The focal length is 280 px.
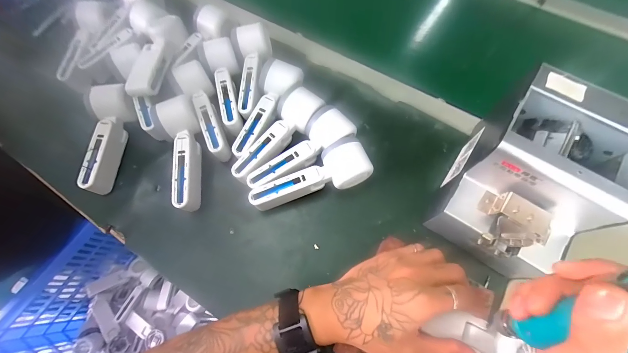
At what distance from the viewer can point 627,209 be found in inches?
9.36

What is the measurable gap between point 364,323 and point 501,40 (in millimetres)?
628

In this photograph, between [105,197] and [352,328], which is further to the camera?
[105,197]

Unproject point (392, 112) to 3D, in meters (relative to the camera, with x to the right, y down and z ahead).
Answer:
(0.125, -0.102, 0.440)

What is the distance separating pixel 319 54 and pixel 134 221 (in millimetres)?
382

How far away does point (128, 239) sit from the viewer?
14.60 inches

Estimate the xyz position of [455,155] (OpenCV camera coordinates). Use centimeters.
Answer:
(20.9, -3.1, 40.8)

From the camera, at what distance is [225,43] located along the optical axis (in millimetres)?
440

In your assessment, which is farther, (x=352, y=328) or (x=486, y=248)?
(x=486, y=248)

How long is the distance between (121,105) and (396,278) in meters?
0.44

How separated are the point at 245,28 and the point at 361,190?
1.012ft

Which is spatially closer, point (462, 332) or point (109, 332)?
point (462, 332)

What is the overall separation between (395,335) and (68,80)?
568 millimetres

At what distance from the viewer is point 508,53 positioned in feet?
1.89

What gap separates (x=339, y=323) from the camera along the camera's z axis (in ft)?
0.87

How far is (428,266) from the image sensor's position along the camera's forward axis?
277mm

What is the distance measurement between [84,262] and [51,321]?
0.17 metres

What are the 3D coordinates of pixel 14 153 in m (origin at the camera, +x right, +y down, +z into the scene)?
(-0.458, -0.035, 0.424)

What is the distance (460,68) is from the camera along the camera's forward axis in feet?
2.13

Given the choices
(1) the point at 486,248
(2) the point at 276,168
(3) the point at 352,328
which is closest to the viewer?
(3) the point at 352,328

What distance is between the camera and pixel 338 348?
295 mm

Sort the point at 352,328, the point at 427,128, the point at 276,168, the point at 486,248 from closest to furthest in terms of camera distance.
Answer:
1. the point at 352,328
2. the point at 486,248
3. the point at 276,168
4. the point at 427,128

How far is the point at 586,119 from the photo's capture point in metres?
0.28
